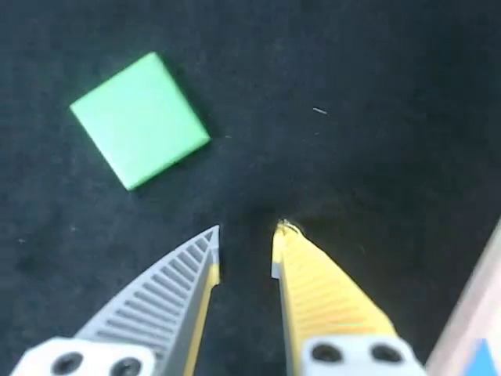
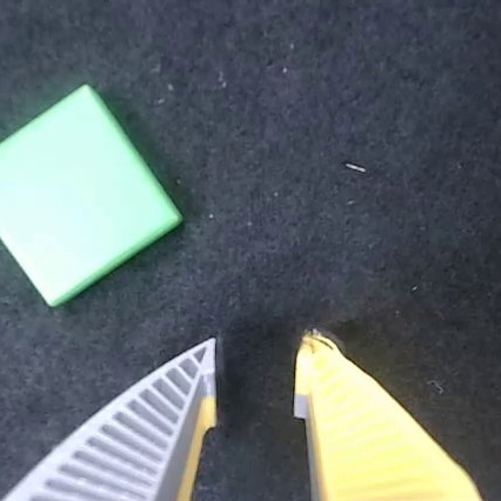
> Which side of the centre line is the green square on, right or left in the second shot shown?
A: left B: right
A
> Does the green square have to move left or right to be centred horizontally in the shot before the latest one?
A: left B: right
B
